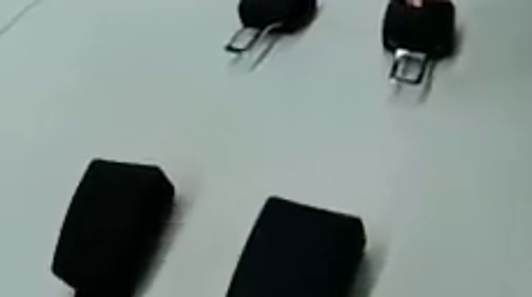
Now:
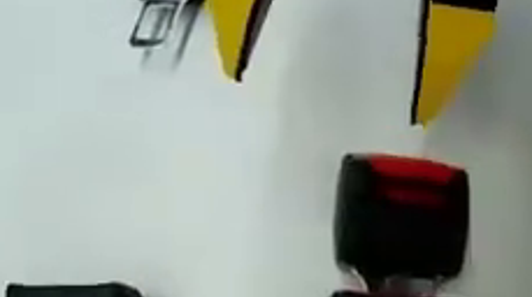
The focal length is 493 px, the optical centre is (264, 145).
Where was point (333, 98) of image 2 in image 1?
[350, 101]
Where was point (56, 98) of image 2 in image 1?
[168, 76]
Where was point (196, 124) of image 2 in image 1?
[251, 103]
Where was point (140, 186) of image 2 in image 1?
[202, 134]
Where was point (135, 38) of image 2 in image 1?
[231, 46]
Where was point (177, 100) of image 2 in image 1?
[245, 88]
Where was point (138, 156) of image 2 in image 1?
[207, 116]
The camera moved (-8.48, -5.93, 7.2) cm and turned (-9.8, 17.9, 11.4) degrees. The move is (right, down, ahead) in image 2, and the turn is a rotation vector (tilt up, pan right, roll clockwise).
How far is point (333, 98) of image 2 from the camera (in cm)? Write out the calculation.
In image 1: (350, 101)
Lens distortion: small
Corrected for the turn = (350, 101) rotated by (9.8, -17.9, -11.4) degrees = (176, 13)
Parallax in x = 176 - 333 = -157 px
Pixels from centre = 176 - 264 = -88 px
Depth = (focal length * move right - pixels from centre * move ahead) / parallax = (493 * (-8.48) - (-88) * 7.2) / (-157) = (-4180.64 - (-633.6)) / (-157) = -3547.04 / (-157) = 22.6 cm
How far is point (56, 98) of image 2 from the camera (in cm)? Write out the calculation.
In image 1: (168, 76)
Lens distortion: too large to triangulate
Depth ~ 23.4 cm
